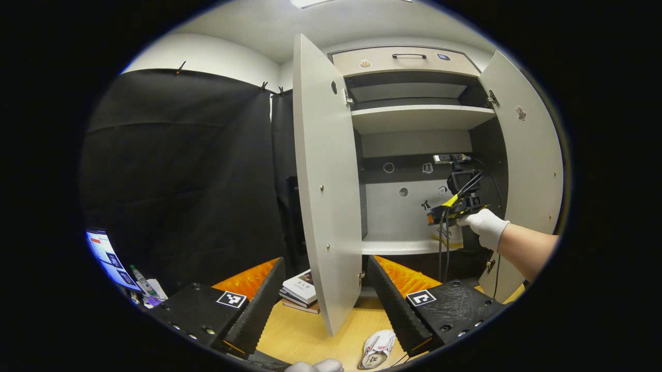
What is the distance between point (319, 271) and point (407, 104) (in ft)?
2.266

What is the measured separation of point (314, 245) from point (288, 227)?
31.75 inches

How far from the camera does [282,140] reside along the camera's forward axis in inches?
36.98

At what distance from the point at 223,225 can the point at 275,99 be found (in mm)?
959

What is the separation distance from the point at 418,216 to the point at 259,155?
0.877 m

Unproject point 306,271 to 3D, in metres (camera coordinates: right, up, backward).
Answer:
(-0.104, -0.427, -0.647)

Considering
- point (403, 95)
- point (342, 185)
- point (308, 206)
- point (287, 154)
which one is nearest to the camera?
point (308, 206)

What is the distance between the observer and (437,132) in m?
0.495

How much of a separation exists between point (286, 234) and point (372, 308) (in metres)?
0.695

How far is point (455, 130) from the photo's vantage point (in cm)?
46.3

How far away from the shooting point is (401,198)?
0.577 m

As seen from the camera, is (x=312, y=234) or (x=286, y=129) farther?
(x=286, y=129)

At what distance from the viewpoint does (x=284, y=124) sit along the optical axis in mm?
936

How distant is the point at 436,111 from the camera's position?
1.073 feet

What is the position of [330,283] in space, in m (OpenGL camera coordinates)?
(0.000, -0.187, -0.239)

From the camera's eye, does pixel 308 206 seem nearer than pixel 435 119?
Yes

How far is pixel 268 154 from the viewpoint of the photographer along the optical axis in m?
0.927

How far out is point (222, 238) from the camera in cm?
63.8

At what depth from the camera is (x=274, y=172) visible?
0.965m

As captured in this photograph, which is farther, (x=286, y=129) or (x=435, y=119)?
(x=286, y=129)

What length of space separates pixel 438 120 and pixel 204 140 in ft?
3.079

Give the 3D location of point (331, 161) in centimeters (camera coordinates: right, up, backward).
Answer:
(0.2, 4.7, -26.6)

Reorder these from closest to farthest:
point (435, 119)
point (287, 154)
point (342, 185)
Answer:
point (342, 185) < point (435, 119) < point (287, 154)
